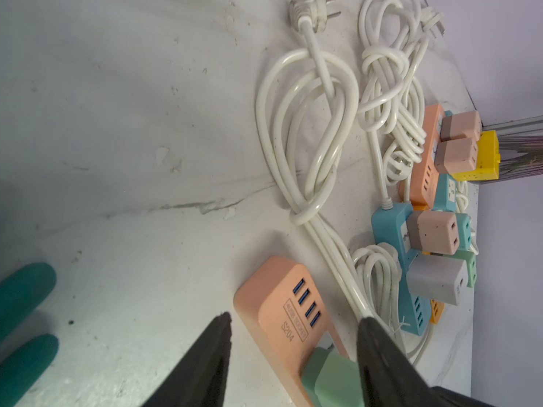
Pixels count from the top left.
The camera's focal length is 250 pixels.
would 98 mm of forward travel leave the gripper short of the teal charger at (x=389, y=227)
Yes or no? yes
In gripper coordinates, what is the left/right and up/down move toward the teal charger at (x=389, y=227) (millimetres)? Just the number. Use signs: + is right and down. [+106, +76]
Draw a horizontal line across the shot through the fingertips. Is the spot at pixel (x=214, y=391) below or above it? below
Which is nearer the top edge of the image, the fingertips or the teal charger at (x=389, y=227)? the teal charger at (x=389, y=227)
